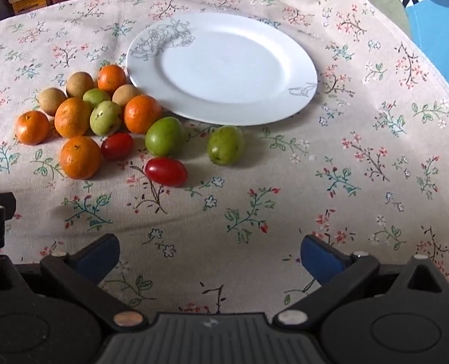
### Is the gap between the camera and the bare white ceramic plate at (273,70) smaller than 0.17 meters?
No.

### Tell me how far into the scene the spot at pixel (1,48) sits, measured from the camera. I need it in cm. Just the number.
27.4

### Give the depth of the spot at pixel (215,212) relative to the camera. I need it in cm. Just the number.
20.1

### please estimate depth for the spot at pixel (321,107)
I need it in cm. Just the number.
27.0

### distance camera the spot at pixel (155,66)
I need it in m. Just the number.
0.263

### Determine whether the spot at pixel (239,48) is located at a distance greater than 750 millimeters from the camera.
No.

